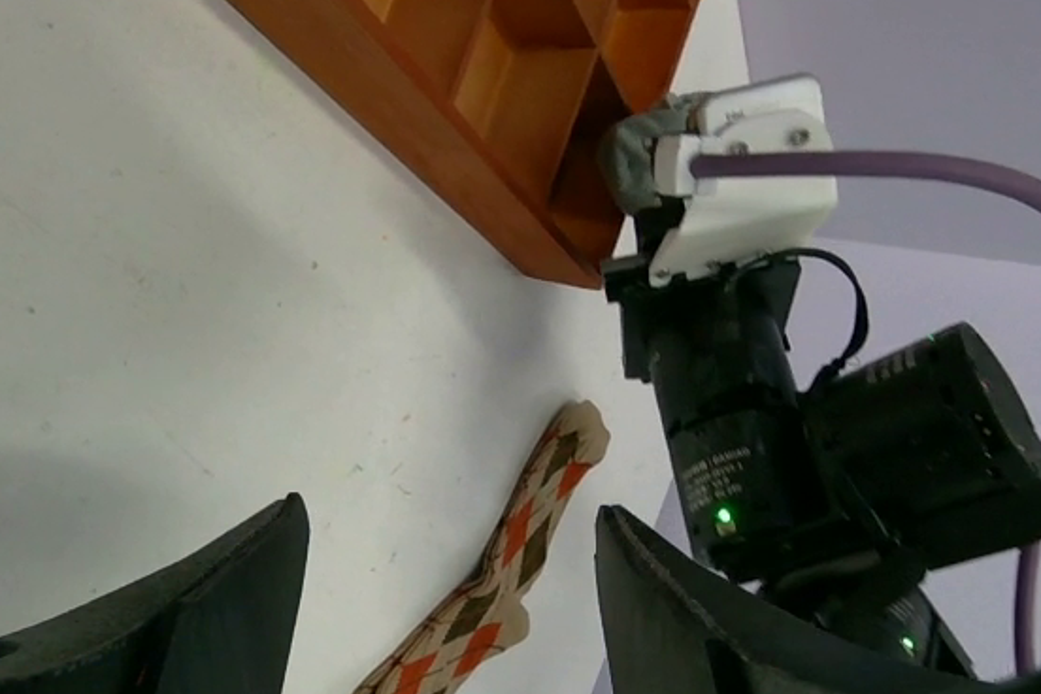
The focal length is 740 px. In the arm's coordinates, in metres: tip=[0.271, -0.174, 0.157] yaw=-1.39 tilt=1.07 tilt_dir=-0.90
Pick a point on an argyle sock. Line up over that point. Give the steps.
Argyle sock: pixel (478, 621)
Going straight down, the gripper lands at: (46, 371)
Error right in the image ≈ 0.212 m
Error up in the image ≈ -0.239 m
Image right, in the arm's axes = (cos(yaw), sin(yaw)) = (cos(-1.39), sin(-1.39)) = (0.180, -0.984)
Image up, in the arm's axes = (-sin(yaw), cos(yaw)) = (0.984, 0.180)
Move = error right × image right + error up × image up = 0.212 × (0.180, -0.984) + (-0.239) × (0.984, 0.180) = (-0.197, -0.252) m
New position = tip + move = (0.271, -0.174) + (-0.197, -0.252) = (0.074, -0.426) m
Length of the move = √((-0.197)² + (-0.252)²) = 0.320 m
Lined up already (within 0.02 m)? 0.320 ≥ 0.02, so no
